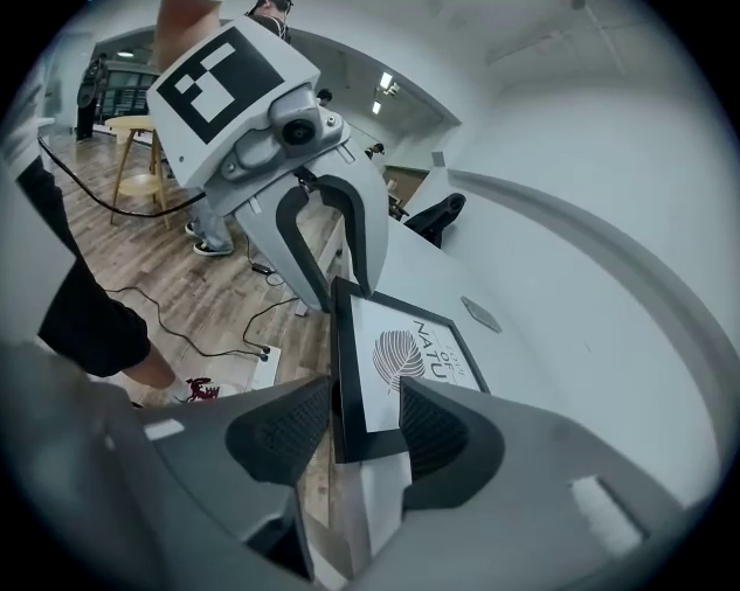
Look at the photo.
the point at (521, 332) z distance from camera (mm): 823
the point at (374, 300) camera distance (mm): 194
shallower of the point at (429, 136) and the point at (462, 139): point at (462, 139)
